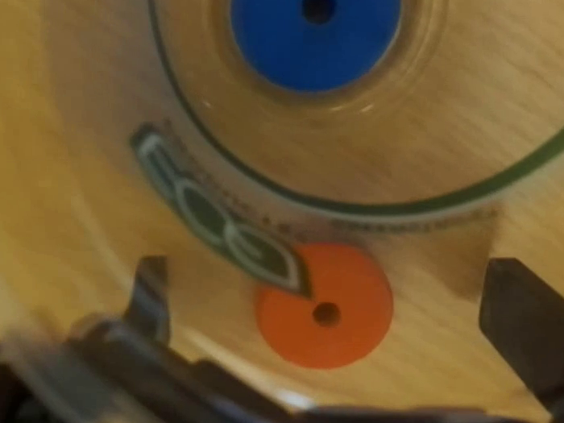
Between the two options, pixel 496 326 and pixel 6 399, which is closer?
pixel 6 399

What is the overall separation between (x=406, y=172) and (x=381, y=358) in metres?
0.06

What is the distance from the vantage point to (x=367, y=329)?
0.18m

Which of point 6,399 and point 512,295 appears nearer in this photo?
point 6,399

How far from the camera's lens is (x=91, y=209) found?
0.16 metres

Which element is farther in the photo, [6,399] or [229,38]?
[229,38]

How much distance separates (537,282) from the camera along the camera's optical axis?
15.2 centimetres

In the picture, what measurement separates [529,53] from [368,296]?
0.248 feet

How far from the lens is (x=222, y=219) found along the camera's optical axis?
162 millimetres

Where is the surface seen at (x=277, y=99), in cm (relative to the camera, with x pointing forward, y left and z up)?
(14.8, 0.1, 2.8)

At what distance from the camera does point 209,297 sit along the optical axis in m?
0.17

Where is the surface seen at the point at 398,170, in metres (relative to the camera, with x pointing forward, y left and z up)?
(0.160, -0.030, 0.011)

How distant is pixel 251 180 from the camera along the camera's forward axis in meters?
0.16

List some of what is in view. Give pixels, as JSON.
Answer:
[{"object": "orange ring", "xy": [325, 342]}, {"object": "blue ring", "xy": [317, 49]}]

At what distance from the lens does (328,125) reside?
6.02 inches

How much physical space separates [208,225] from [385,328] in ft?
0.20

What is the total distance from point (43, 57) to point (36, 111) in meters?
0.01

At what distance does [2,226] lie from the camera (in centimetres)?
15.9
